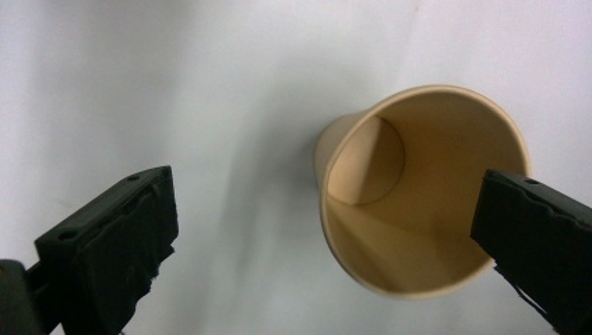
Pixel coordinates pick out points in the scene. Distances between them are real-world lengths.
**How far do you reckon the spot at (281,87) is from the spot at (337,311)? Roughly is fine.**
147 millimetres

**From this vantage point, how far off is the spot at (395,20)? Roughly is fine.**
166 millimetres

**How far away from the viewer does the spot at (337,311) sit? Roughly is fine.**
199 millimetres

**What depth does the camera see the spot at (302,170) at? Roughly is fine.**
177 millimetres

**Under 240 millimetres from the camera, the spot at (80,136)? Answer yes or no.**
yes

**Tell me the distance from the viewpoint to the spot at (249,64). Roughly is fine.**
162 millimetres

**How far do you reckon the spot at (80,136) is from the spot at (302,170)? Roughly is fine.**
121 millimetres

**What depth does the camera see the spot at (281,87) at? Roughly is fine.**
167 millimetres

